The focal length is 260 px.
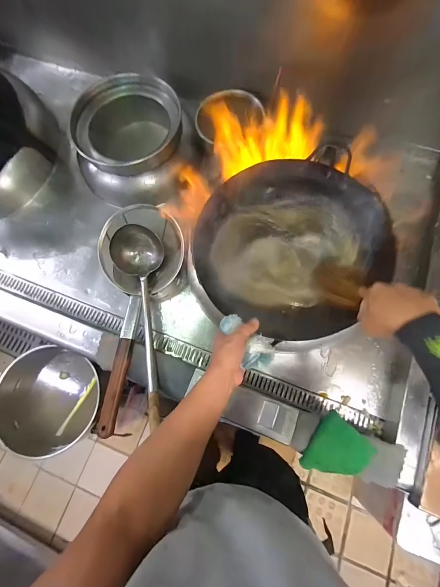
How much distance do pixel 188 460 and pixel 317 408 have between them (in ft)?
1.341

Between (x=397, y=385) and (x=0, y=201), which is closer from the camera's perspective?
(x=397, y=385)

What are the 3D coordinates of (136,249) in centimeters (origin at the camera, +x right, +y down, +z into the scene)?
(-23.4, -12.3, 73.6)

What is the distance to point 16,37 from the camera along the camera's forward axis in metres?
1.075

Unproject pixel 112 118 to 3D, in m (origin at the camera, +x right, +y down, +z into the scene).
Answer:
(-0.335, -0.545, 0.820)

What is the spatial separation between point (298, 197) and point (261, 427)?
0.567 m

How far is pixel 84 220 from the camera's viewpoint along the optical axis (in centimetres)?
95.1

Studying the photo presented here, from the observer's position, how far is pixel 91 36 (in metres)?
1.187

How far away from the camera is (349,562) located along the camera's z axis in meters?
1.106

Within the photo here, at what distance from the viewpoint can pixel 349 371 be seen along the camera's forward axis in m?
0.679

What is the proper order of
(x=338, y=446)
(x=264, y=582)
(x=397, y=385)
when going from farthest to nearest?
(x=397, y=385)
(x=338, y=446)
(x=264, y=582)

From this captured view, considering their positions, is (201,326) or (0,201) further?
(0,201)

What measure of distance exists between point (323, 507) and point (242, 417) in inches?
38.92

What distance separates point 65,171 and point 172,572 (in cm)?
104.5

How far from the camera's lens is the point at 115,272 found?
28.64 inches

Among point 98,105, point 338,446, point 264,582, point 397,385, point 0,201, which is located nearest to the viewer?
point 264,582

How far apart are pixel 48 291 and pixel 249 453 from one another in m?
0.711

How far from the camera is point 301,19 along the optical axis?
0.704 metres

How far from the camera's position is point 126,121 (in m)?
0.842

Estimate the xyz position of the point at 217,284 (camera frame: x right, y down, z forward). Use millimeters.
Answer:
(-6, -20, 611)

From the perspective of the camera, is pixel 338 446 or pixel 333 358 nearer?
pixel 338 446

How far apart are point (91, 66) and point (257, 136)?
1.203 meters

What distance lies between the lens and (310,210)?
690mm
